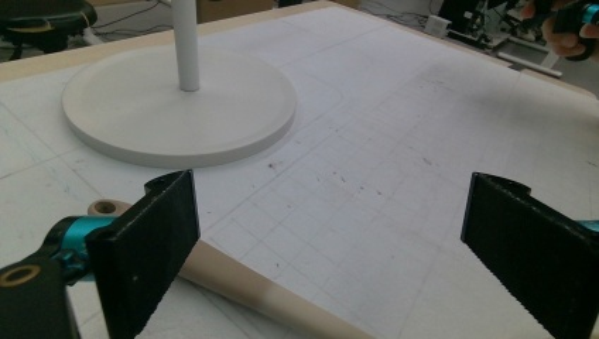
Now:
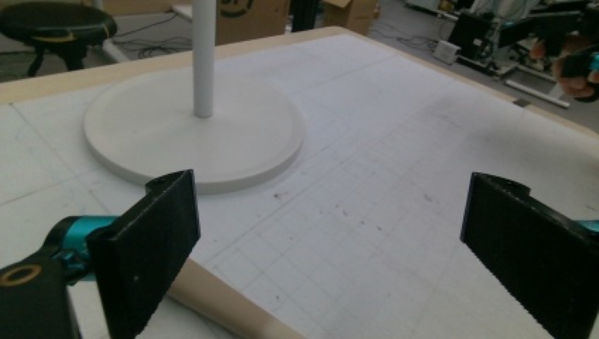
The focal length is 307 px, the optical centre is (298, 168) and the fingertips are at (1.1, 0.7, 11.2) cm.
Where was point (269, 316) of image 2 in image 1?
[270, 284]
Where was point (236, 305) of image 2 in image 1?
[235, 274]
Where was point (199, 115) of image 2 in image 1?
[185, 89]
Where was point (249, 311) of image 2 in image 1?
[249, 279]
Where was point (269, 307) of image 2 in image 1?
[269, 275]
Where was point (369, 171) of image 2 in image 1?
[365, 138]
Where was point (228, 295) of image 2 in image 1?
[225, 264]
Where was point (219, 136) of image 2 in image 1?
[208, 109]
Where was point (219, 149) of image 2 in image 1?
[208, 121]
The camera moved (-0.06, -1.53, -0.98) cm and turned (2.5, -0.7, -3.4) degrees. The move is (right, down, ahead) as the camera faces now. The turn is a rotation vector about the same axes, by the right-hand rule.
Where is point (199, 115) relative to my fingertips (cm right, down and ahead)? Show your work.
In image 1: (185, 89)
Lens distortion: small
Corrected for the turn = (185, 89) rotated by (-2.5, 0.7, 3.4) degrees = (195, 97)
Parallax in y = 97 - 115 = -18 px
Pixels from centre = 97 - 168 = -71 px
Depth = (focal length * move down - pixels from centre * move ahead) / parallax = (307 * (-1.53) - (-71) * (-0.98)) / (-18) = (-469.71 - 69.58) / (-18) = -539.29 / (-18) = 30.0 cm
Right of the camera = (x - centre x) * depth / focal length = (199 - 298) * 30.0 / 307 = -9.7 cm
Down from the camera = (y - centre y) * depth / focal length = (115 - 168) * 30.0 / 307 = -5.2 cm
Offset = (right, down, depth) - fingertips = (-9.7, -5.2, 30.0) - (1.1, 0.7, 11.2) = (-10.8, -5.9, 18.8) cm
If I closed now, would that point be between the fingertips? no
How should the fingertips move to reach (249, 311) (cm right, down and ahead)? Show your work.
In image 1: (249, 279)
Lens distortion: small
Corrected for the turn = (249, 279) rotated by (-2.5, 0.7, 3.4) degrees = (245, 291)
Parallax in y = 291 - 311 = -20 px
Pixels from centre = 291 - 168 = 123 px
Depth = (focal length * move down - pixels from centre * move ahead) / parallax = (307 * (-1.53) - 123 * (-0.98)) / (-20) = (-469.71 - (-120.54)) / (-20) = -349.17 / (-20) = 17.5 cm
Right of the camera = (x - centre x) * depth / focal length = (249 - 298) * 17.5 / 307 = -2.8 cm
Down from the camera = (y - centre y) * depth / focal length = (311 - 168) * 17.5 / 307 = 8.2 cm
Offset = (right, down, depth) - fingertips = (-2.8, 8.2, 17.5) - (1.1, 0.7, 11.2) = (-3.9, 7.5, 6.3) cm
If I closed now, would that point be between the fingertips? no
